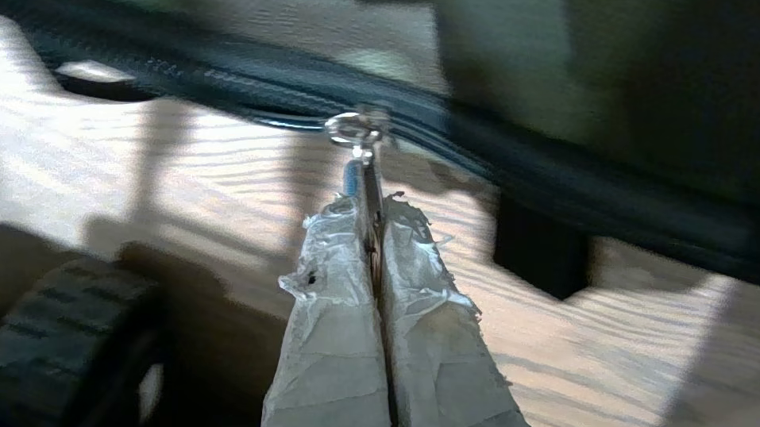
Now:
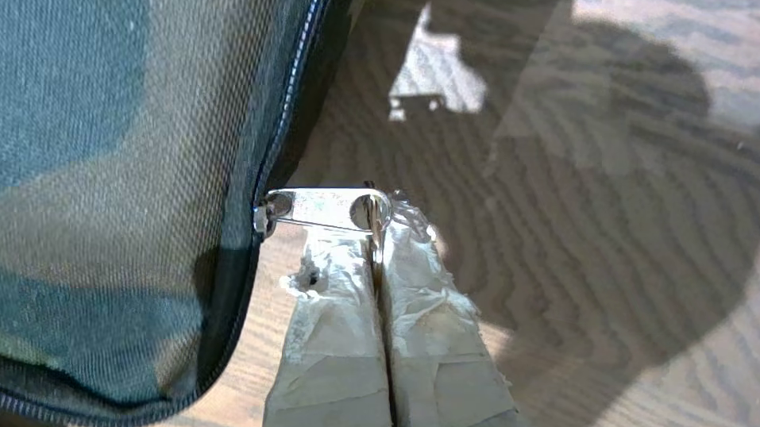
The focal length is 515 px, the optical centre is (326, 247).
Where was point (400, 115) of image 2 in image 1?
out of view
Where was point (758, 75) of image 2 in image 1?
out of view
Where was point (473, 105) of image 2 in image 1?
out of view
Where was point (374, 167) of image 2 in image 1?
out of view
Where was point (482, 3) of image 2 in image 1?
out of view
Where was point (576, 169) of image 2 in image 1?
out of view
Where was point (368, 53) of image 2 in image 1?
out of view
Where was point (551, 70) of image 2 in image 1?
out of view
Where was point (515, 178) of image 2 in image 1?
out of view
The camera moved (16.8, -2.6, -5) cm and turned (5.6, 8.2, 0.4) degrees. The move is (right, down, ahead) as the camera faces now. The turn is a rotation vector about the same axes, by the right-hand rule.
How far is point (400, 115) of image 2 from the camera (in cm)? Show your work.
Match in image 1: out of view, so can't triangulate
Depth by eye ≈ 27.1 cm
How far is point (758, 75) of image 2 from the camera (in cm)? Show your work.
Match in image 1: out of view, so can't triangulate
Depth by eye ≈ 24.5 cm
